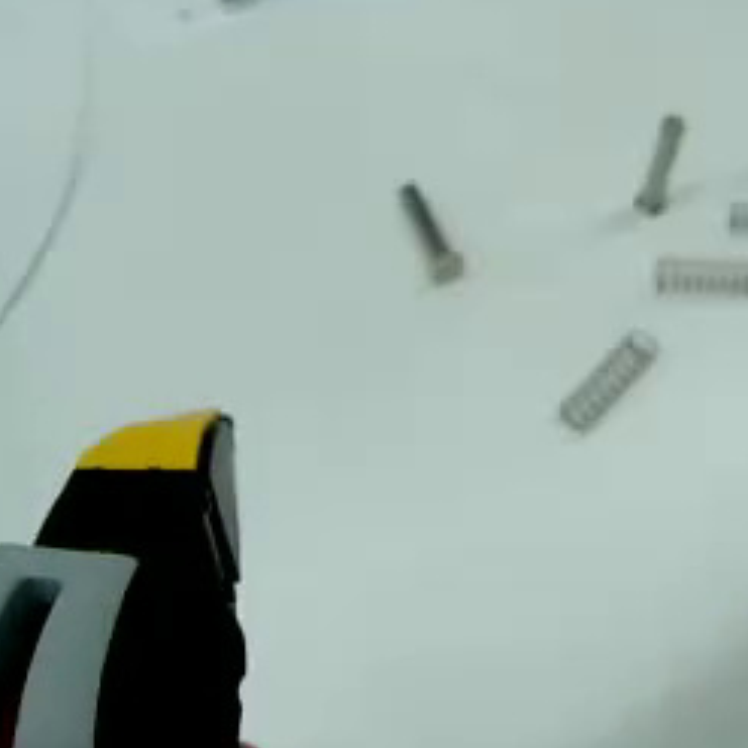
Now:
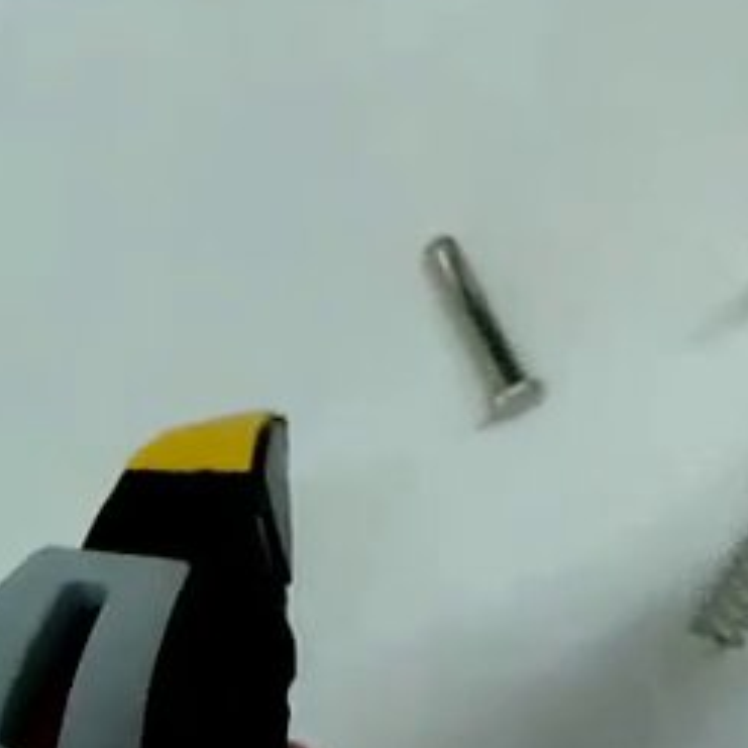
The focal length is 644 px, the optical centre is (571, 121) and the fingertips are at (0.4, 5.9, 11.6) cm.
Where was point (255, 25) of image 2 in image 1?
[290, 72]
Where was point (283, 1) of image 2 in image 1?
[308, 55]
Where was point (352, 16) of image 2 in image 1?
[358, 60]
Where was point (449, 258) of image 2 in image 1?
[411, 194]
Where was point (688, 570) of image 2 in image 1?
[559, 386]
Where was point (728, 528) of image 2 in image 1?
[589, 358]
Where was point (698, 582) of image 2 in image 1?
[564, 392]
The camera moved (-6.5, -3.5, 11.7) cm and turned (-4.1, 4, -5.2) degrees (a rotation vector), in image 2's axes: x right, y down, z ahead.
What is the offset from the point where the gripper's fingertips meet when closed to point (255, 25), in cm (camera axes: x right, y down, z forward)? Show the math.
In image 1: (290, 72)
Lens distortion: too large to triangulate
Depth ≈ 26.2 cm
Right of the camera ≈ -14.1 cm
Down from the camera ≈ -4.3 cm
From the fingertips = (right, down, depth) − fingertips = (-14.1, -4.3, 26.2) − (0.4, 5.9, 11.6) = (-14.5, -10.2, 14.6) cm
Between the fingers? no
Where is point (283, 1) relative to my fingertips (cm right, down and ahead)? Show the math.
In image 1: (308, 55)
Lens distortion: too large to triangulate
Depth ≈ 27.9 cm
Right of the camera ≈ -13.6 cm
Down from the camera ≈ -5.7 cm
From the fingertips = (right, down, depth) − fingertips = (-13.6, -5.7, 27.9) − (0.4, 5.9, 11.6) = (-14.0, -11.6, 16.3) cm
Between the fingers? no
